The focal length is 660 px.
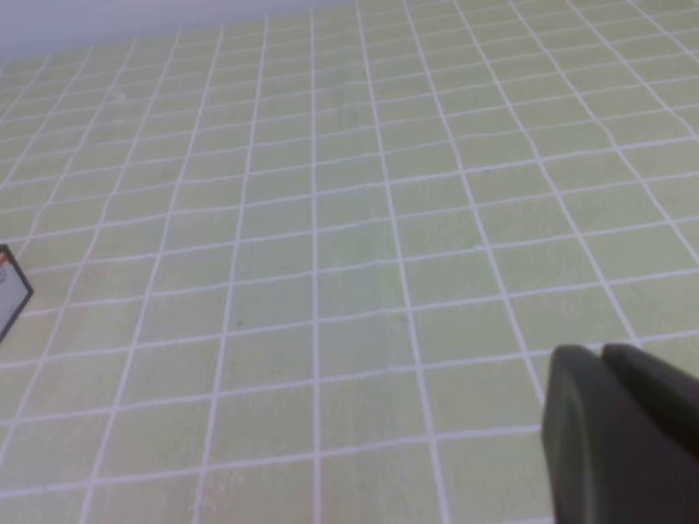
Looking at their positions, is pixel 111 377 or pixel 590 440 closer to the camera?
pixel 590 440

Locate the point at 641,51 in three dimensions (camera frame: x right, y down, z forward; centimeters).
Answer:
(24.3, -18.5, 55.1)

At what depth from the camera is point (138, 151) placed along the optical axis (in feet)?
1.791

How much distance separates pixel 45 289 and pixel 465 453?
11.15 inches

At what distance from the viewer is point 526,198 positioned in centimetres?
42.1

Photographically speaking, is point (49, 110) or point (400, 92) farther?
point (49, 110)

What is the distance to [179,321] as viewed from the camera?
0.379 metres

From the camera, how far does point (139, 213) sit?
0.473 meters

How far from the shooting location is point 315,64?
62.6cm

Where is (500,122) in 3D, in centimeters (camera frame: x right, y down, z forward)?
(11.5, -11.5, 49.7)

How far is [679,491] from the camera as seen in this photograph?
2.77 inches

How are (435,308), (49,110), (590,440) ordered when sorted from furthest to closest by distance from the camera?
(49,110) > (435,308) > (590,440)

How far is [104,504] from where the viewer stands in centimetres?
29.5

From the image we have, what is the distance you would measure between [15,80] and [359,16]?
0.372 m

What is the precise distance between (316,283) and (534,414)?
14.8cm

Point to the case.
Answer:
(9, 288)

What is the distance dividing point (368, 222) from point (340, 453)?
0.567 feet

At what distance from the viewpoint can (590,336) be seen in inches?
12.92
